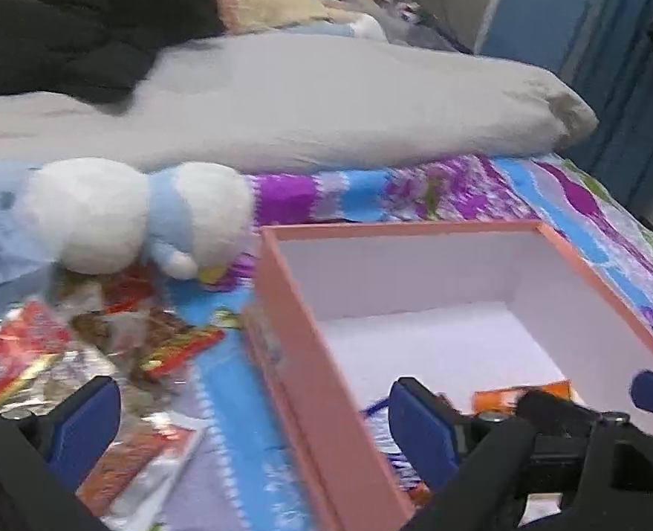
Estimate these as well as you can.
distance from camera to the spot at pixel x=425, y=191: 75.7 cm
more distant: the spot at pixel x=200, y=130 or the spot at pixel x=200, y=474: the spot at pixel x=200, y=130
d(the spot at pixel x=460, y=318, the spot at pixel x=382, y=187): 19.8 cm
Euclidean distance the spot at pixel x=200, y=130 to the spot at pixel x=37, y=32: 28.4 cm
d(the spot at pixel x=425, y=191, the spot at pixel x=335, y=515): 50.2 cm
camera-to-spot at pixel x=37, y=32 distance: 64.8 cm
